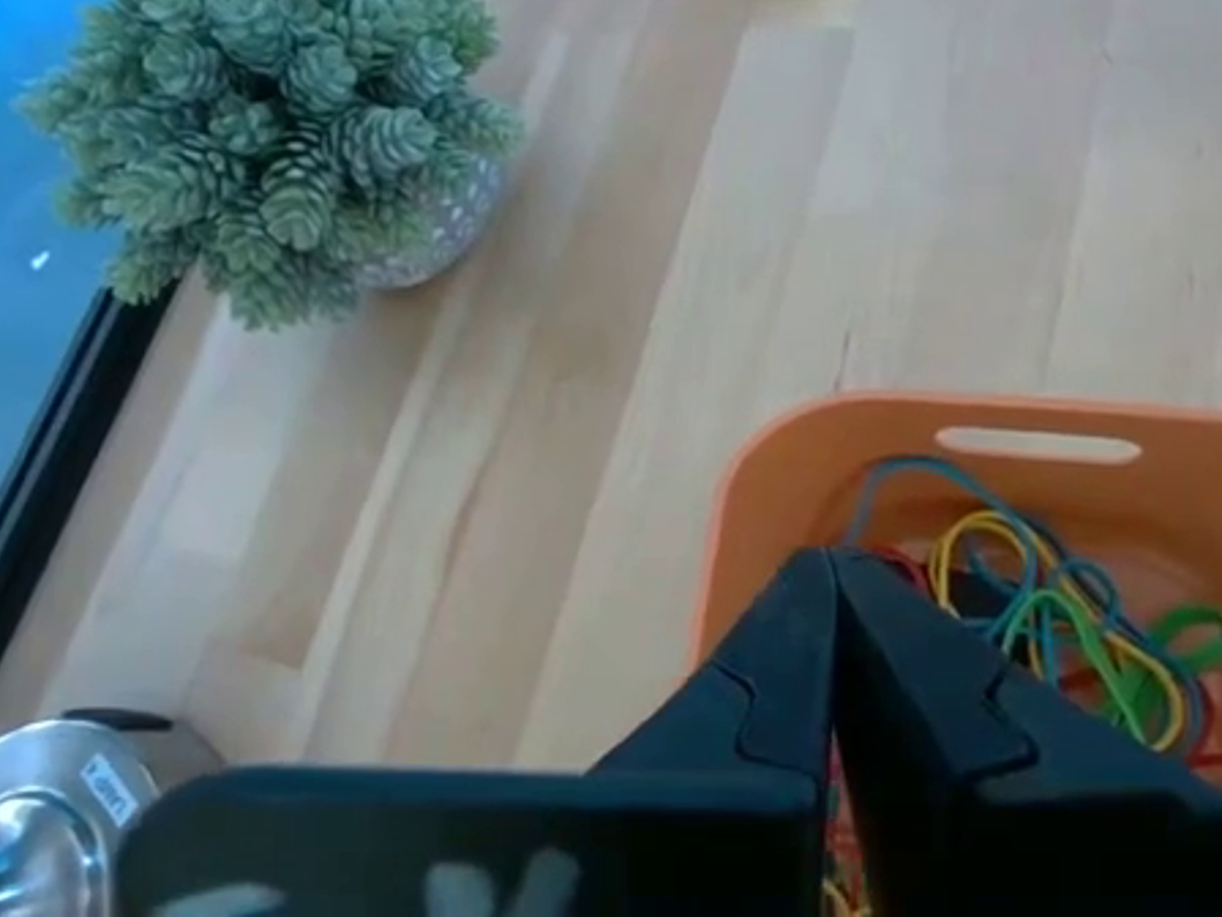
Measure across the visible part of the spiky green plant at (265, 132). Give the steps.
Real span ≈ 14.2 cm
Opposite edges: (45, 132), (516, 132)
Span in the image = 516 − 45 = 471 px
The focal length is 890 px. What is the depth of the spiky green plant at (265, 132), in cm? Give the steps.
Distance = focal length × real span / span in the image = 890 × 14.2 / 471 = 26.8 cm
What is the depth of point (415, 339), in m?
0.355
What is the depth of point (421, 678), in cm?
30.5
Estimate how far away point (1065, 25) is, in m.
0.322
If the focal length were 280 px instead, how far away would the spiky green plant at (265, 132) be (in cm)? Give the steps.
Distance = focal length × real span / span in the image = 280 × 14.2 / 471 = 8.4 cm
